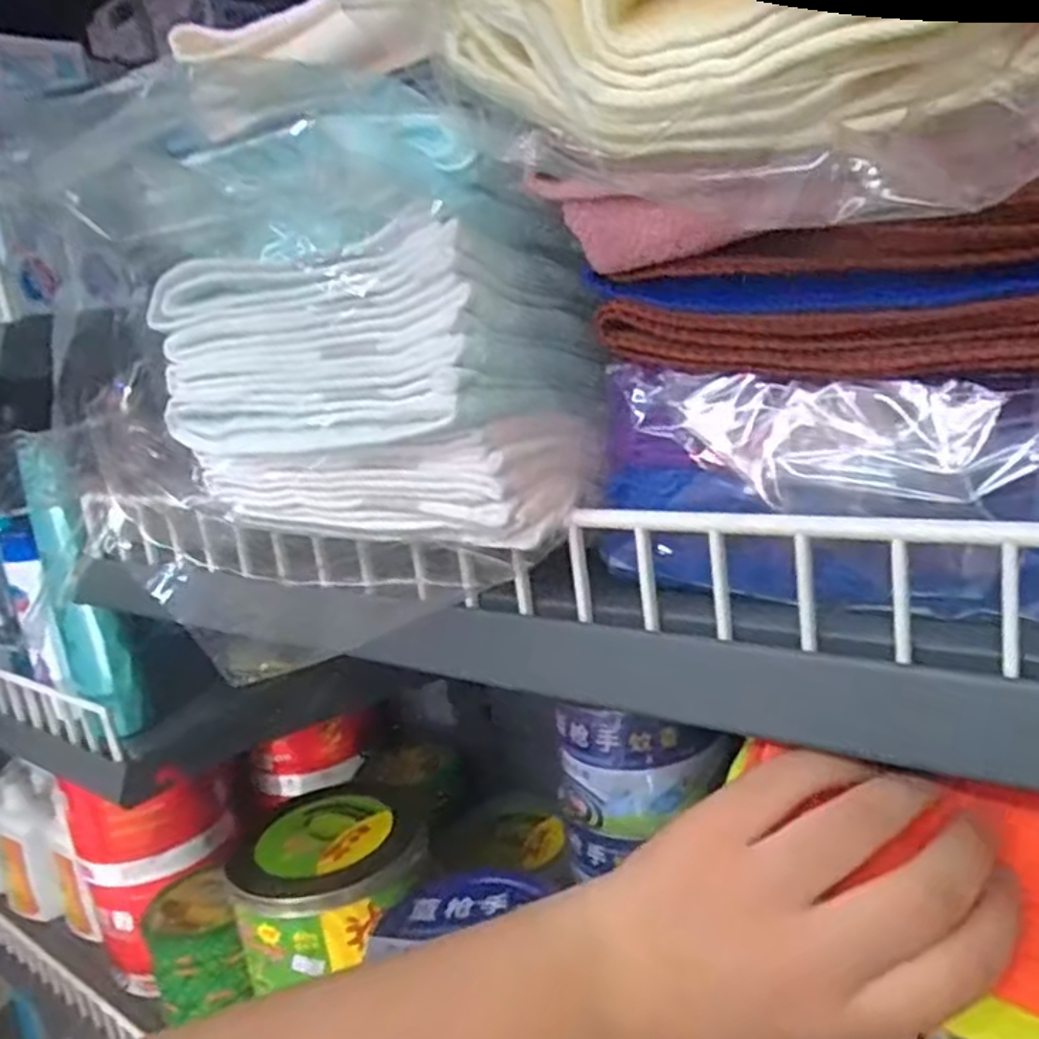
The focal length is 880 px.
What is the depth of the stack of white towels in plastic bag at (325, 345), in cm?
35.7
